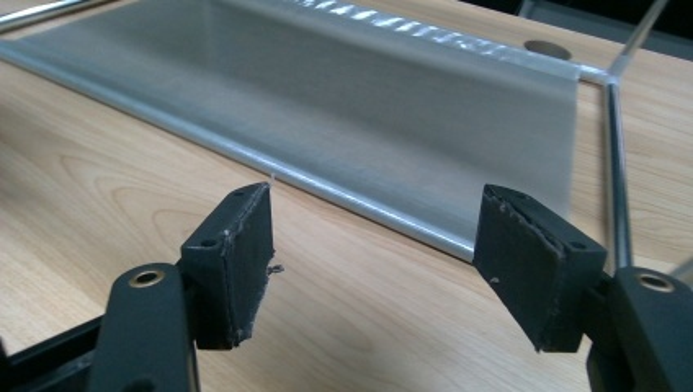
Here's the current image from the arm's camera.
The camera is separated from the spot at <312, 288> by 6.2in.
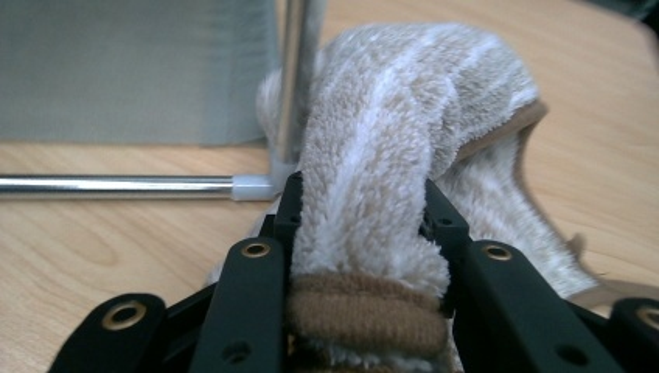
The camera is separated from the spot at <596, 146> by 8.8in.
